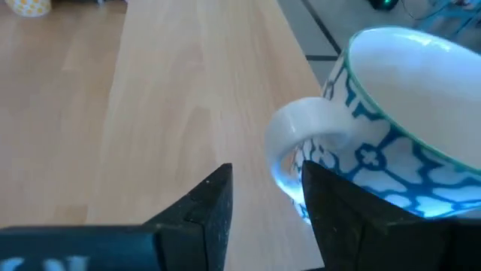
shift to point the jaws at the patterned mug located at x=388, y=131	Right by 4 cm and up by 3 cm
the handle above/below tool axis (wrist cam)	Up by 3 cm
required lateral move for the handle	Right
